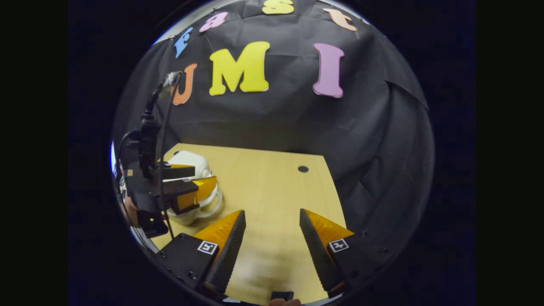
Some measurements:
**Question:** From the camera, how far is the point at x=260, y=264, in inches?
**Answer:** 11.6 in

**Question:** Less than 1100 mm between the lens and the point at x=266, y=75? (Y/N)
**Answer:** Y

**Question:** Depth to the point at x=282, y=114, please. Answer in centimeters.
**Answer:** 68.3 cm

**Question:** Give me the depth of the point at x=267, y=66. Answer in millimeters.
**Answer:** 528 mm

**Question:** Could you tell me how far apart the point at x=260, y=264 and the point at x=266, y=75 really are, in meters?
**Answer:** 0.866 m

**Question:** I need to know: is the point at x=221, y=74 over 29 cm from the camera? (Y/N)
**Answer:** Y

